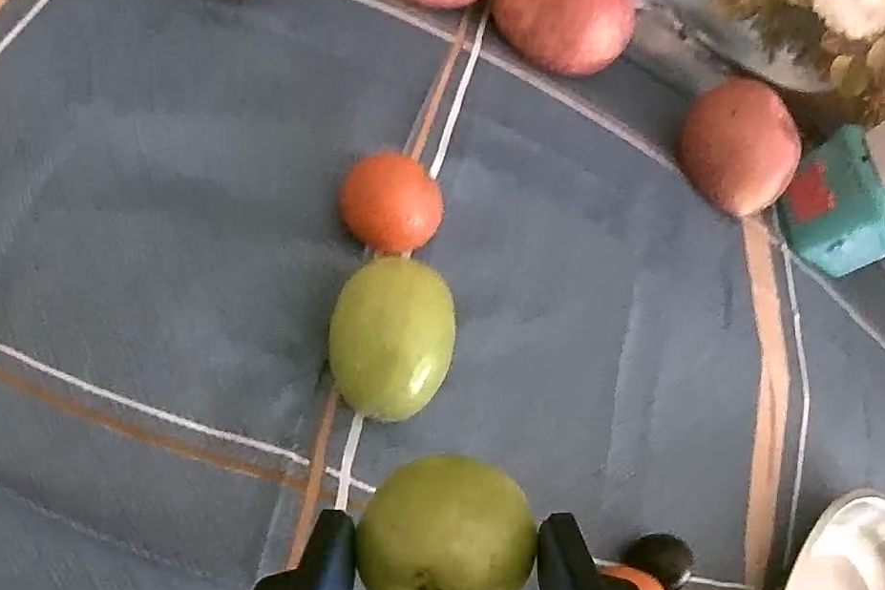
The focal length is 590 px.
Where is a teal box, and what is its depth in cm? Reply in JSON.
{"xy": [850, 214], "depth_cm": 30.9}
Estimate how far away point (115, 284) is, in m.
0.168
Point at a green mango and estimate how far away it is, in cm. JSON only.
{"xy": [445, 550], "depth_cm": 11.2}
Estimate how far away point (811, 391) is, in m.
0.301
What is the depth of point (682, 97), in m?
0.351
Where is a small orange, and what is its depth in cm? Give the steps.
Position in the image: (388, 201)
Edge pixels: (353, 166), (428, 242)
Apparent span = sqrt((428 - 353)^2 + (242 - 166)^2) = 107 px
Real span ≈ 3.8 cm
Distance = focal length * real span / apparent span = 590 * 3.8 / 107 = 21.0 cm
